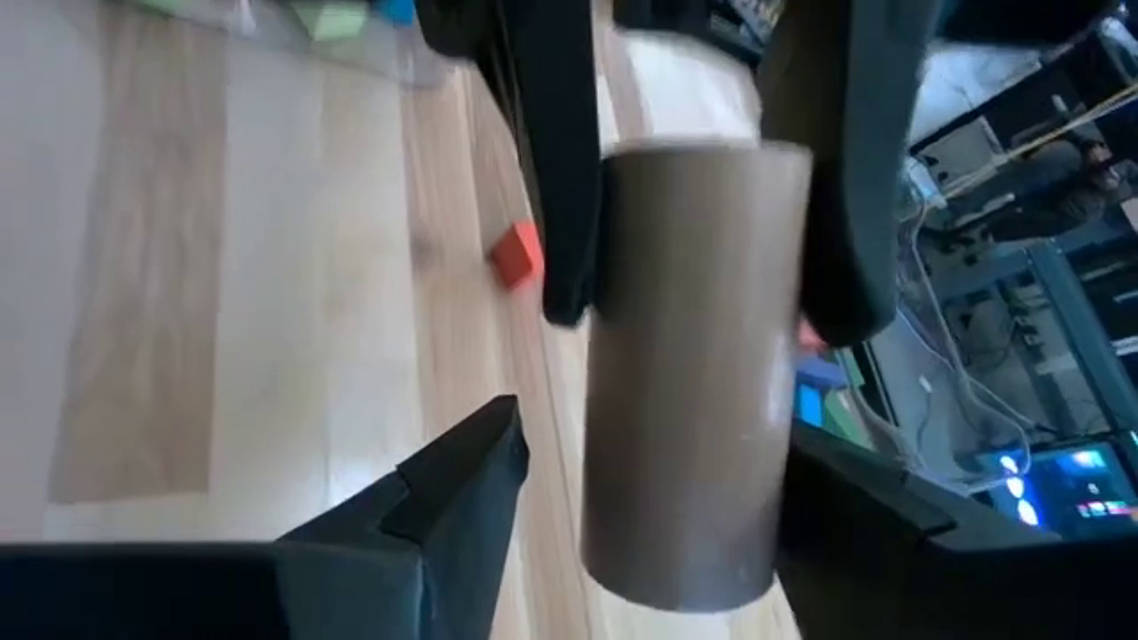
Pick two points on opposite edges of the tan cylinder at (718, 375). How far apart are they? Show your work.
Actual size: about 2.8 cm
Endpoints: (589, 367), (791, 381)
Size in the image = sqrt((791 - 589)^2 + (381 - 367)^2) = 202 px
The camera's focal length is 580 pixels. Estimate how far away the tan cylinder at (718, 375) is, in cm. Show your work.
Depth = focal length * actual size / size in the image = 580 * 2.8 / 202 = 8.0 cm
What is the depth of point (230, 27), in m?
0.296
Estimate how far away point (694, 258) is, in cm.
7.1
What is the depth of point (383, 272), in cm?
29.6
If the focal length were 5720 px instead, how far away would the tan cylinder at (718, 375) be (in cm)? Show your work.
Depth = focal length * actual size / size in the image = 5720 * 2.8 / 202 = 79.3 cm
